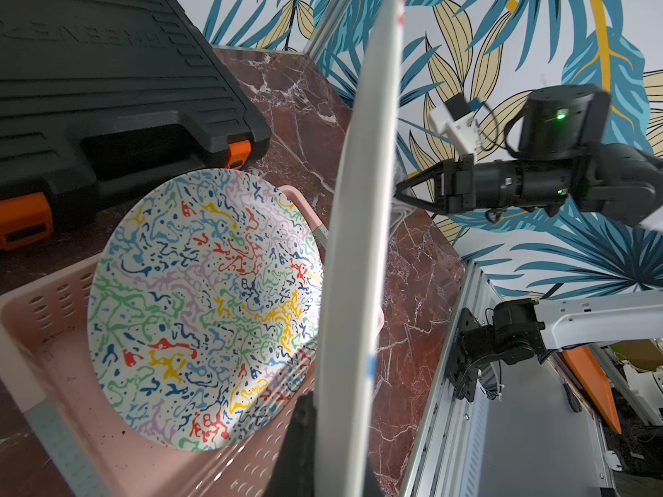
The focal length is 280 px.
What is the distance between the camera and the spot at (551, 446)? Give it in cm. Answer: approx. 62.9cm
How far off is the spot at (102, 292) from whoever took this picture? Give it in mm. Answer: approx. 195mm
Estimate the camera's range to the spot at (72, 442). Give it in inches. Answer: approx. 6.0in
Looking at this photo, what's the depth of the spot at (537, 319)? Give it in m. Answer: approx. 0.475m
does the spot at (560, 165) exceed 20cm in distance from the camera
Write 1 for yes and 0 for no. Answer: 1
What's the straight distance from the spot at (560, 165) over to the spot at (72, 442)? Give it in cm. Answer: approx. 50.0cm
